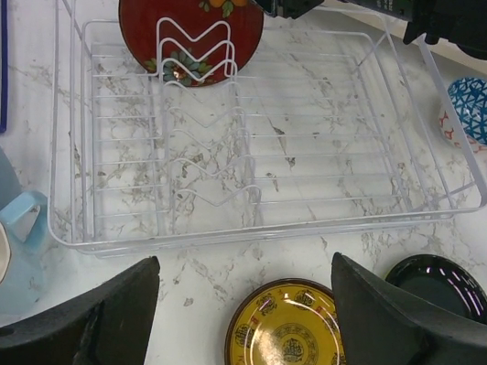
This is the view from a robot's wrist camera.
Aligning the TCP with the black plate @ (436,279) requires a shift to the right.
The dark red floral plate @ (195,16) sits 38.4 centimeters from the camera.
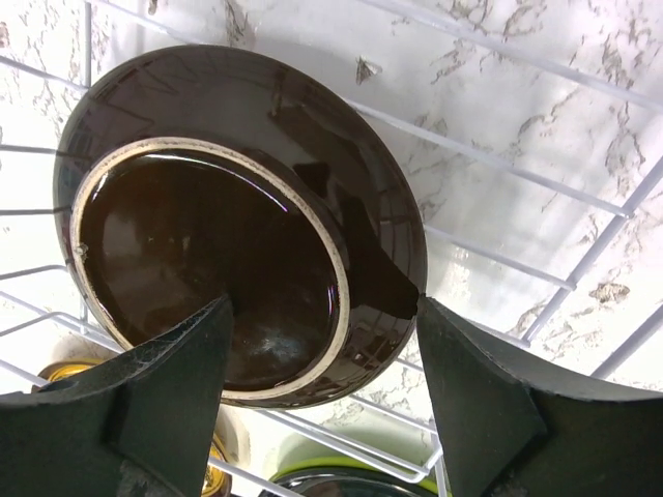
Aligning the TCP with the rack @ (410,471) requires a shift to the right.
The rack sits 22.6 centimeters from the camera.
